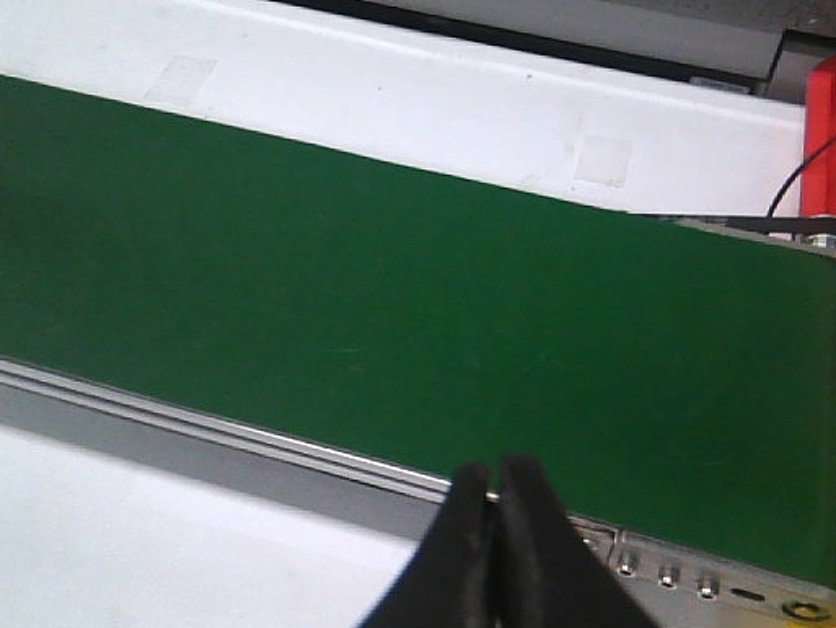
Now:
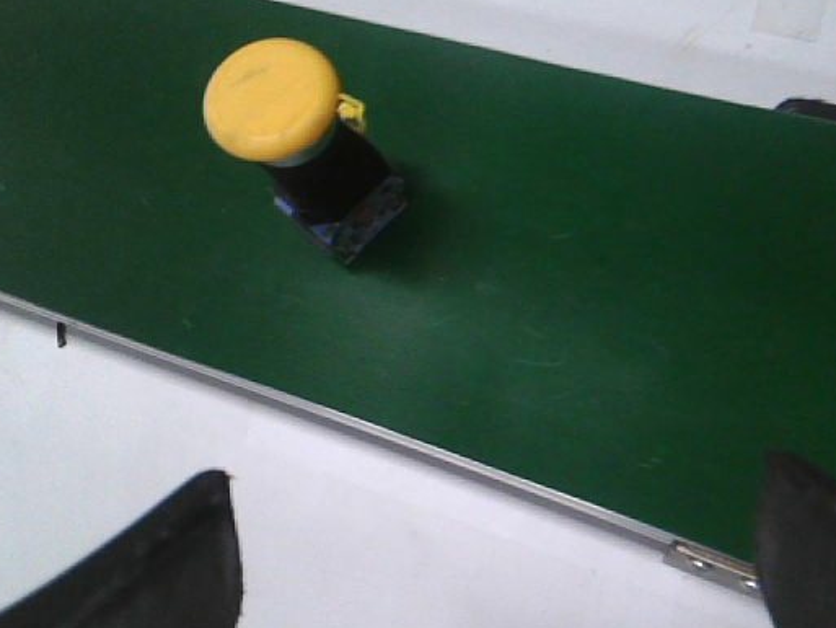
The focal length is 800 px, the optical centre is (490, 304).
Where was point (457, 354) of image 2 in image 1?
[343, 376]
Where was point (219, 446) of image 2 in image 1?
[100, 504]
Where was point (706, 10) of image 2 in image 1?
[540, 163]
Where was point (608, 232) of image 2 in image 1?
[468, 285]
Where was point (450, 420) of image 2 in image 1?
[336, 426]
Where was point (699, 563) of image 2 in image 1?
hidden
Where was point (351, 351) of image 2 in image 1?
[248, 375]
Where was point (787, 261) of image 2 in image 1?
[605, 305]
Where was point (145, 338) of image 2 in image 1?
[54, 369]
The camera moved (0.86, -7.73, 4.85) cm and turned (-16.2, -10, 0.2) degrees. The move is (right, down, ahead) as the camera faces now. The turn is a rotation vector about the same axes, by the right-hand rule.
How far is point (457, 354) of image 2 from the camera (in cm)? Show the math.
Match in image 1: (343, 376)
Lens distortion: small
With the camera's turn undone = (343, 376) rotated by (16.2, 10, -0.2) degrees = (484, 148)
Shift in y = 148 - 354 = -206 px
Pixels from centre = 148 - 304 = -156 px
Depth = (focal length * move down - pixels from centre * move ahead) / shift = (800 * (-7.73) - (-156) * 4.85) / (-206) = (-6184 - (-756.6)) / (-206) = -5427.4 / (-206) = 26.3 cm
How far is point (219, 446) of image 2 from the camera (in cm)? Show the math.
Match in image 1: (100, 504)
Lens distortion: small
With the camera's turn undone = (100, 504) rotated by (16.2, 10, -0.2) degrees = (270, 269)
Shift in y = 269 - 446 = -177 px
Pixels from centre = 269 - 304 = -35 px
Depth = (focal length * move down - pixels from centre * move ahead) / shift = (800 * (-7.73) - (-35) * 4.85) / (-177) = (-6184 - (-169.75)) / (-177) = -6014.25 / (-177) = 34.0 cm
